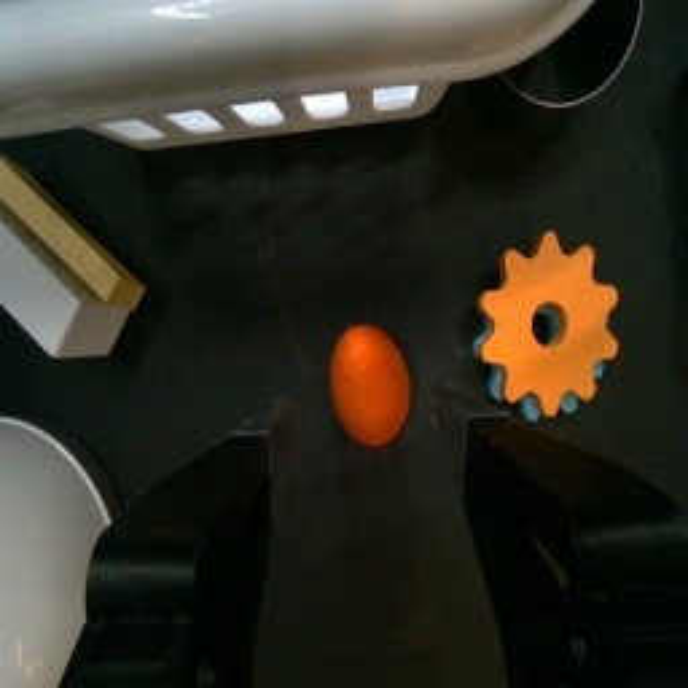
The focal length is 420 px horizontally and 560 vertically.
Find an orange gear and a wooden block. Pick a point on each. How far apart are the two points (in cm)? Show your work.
Orange gear: pixel (552, 291), depth: about 15.5 cm
Wooden block: pixel (22, 194), depth: about 16.9 cm
Gap across the image: about 21.0 cm
Depth gap = 16.9 - 15.5 = 1.4 cm
Distance = sqrt(gap across the image^2 + depth gap^2) = sqrt(21.0^2 + 1.4^2) = 21.0 cm
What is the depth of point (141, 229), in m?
0.191
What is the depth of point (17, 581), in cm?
19.6
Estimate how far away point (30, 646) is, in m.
0.195
